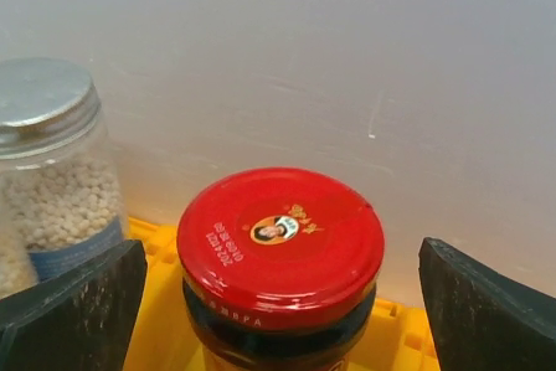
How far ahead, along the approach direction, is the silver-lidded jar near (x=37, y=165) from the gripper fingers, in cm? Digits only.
3.8
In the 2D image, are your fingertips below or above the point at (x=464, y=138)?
below
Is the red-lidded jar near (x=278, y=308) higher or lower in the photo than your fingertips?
lower
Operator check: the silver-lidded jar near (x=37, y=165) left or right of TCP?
left
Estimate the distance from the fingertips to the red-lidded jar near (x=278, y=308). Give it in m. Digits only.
0.022
